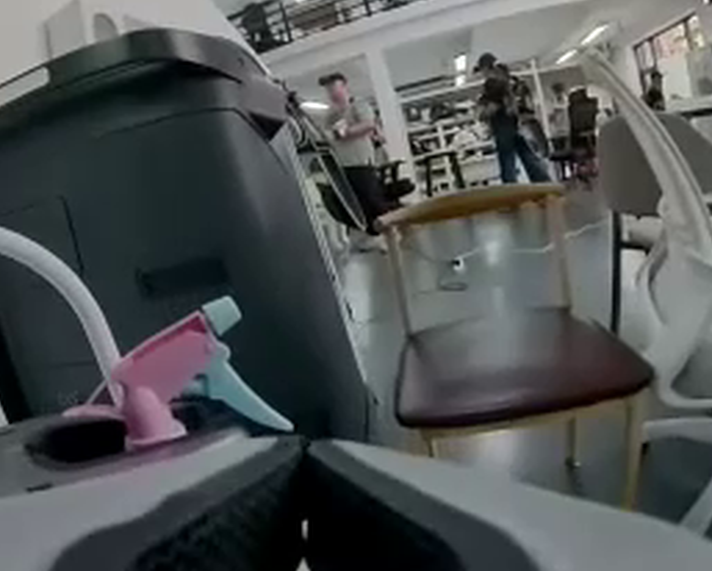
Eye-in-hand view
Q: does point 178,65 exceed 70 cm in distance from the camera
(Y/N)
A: N
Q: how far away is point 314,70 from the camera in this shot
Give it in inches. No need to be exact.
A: Seen from the camera, point 314,70 lies at a depth of 213 in.
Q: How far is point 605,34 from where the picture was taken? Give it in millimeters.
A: In camera coordinates, point 605,34 has a depth of 5135 mm.
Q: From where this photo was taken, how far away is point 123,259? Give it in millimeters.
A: The range from the camera to point 123,259 is 522 mm.
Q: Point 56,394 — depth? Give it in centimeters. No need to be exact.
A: In camera coordinates, point 56,394 has a depth of 59 cm.
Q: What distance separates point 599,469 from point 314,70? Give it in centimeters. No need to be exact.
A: Straight-line distance, point 599,469 to point 314,70: 574 cm.
